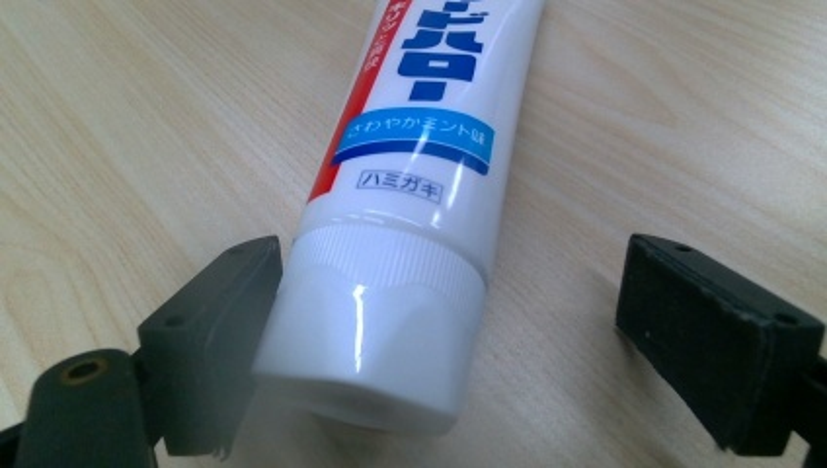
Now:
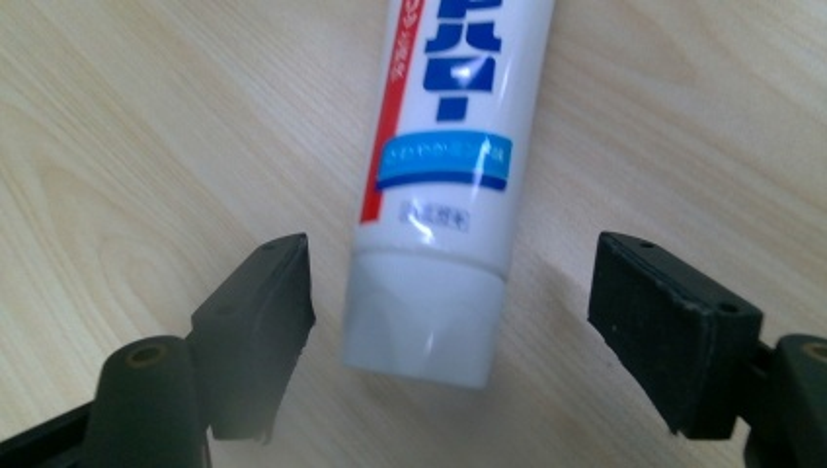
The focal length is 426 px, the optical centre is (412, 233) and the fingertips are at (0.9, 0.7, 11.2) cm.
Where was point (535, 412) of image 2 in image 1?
out of view
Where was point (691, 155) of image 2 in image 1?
[683, 188]
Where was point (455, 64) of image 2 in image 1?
[434, 58]
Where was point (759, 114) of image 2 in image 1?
[744, 154]
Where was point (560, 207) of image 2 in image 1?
[548, 234]
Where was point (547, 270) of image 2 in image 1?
[537, 302]
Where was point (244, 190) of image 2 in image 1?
[183, 200]
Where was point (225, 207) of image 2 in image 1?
[155, 218]
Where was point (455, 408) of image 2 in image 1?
out of view
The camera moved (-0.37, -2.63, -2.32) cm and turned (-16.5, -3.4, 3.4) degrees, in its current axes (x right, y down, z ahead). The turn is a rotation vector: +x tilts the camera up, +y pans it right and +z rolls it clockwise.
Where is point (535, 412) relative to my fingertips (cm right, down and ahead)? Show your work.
In image 1: out of view, so can't triangulate
Depth by eye: about 12.0 cm
Right of the camera = (x - centre x) * depth / focal length = (535 - 412) * 12.0 / 426 = 3.5 cm
Down from the camera = (y - centre y) * depth / focal length = (412 - 233) * 12.0 / 426 = 5.0 cm
Offset = (right, down, depth) - fingertips = (3.5, 5.0, 12.0) - (0.9, 0.7, 11.2) = (2.6, 4.3, 0.8) cm
Would the fingertips close on that exact spot? no
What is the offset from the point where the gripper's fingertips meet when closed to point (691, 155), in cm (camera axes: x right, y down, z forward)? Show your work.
In image 1: (683, 188)
Lens distortion: small
Without the rotation = (683, 188) rotated by (16.5, 3.4, -3.4) degrees = (738, 32)
Shift in y = 32 - 155 = -123 px
Pixels from centre = 32 - 233 = -201 px
Depth = (focal length * move down - pixels from centre * move ahead) / shift = (426 * (-2.63) - (-201) * (-2.32)) / (-123) = (-1120.38 - 466.32) / (-123) = -1586.7 / (-123) = 12.9 cm
Right of the camera = (x - centre x) * depth / focal length = (691 - 412) * 12.9 / 426 = 8.4 cm
Down from the camera = (y - centre y) * depth / focal length = (155 - 233) * 12.9 / 426 = -2.4 cm
Offset = (right, down, depth) - fingertips = (8.4, -2.4, 12.9) - (0.9, 0.7, 11.2) = (7.5, -3.1, 1.7) cm
Would the fingertips close on that exact spot? no
